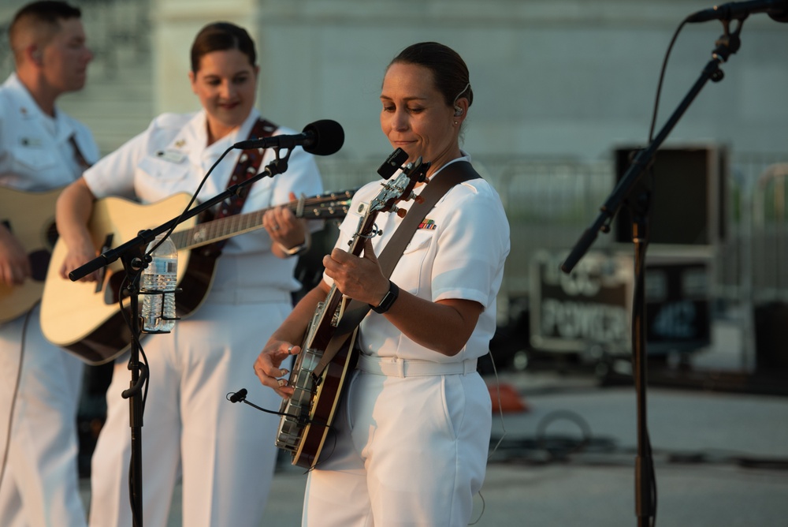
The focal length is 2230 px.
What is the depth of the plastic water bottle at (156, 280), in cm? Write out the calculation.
Edge pixels: (158, 239), (155, 334)
Physical size across the line of sight ≈ 29.0 cm
Size in the image = √((158 − 155)² + (334 − 239)²) = 95 px
Depth = focal length × physical size ÷ size in the image = 2230 × 29.0 ÷ 95 = 680.7 cm
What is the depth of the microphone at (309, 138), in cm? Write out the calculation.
Edge pixels: (235, 143), (343, 143)
Physical size across the line of sight ≈ 31.2 cm
Size in the image = 343 − 235 = 108 px
Depth = focal length × physical size ÷ size in the image = 2230 × 31.2 ÷ 108 = 644.2 cm
